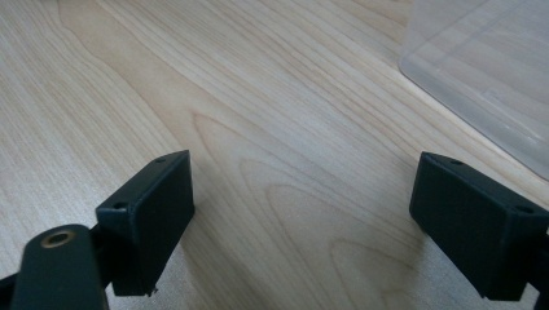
**Estimate depth: the spot at pixel x=154, y=189. Use a full sentence.**
From where the picture was taken, the spot at pixel x=154, y=189 is about 6.8 cm away.

**Find which of the spot at pixel x=290, y=289 and the spot at pixel x=508, y=120 lies farther from the camera. Use a full sentence.**
Depth comparison of the spot at pixel x=290, y=289 and the spot at pixel x=508, y=120: the farther is the spot at pixel x=508, y=120.

**What's the distance from my viewpoint to the spot at pixel x=315, y=103? Use a full sentence.**
From the lens, the spot at pixel x=315, y=103 is about 12.8 cm away.

**Which one's further back, the spot at pixel x=179, y=260 or the spot at pixel x=487, y=84? Use a full sentence.**
Comparing the spot at pixel x=179, y=260 with the spot at pixel x=487, y=84, the object at greater depth is the spot at pixel x=487, y=84.

**camera to the spot at pixel x=254, y=147 distance pls
Use a full sentence.**
Looking through the camera, the spot at pixel x=254, y=147 is about 11.8 cm away.

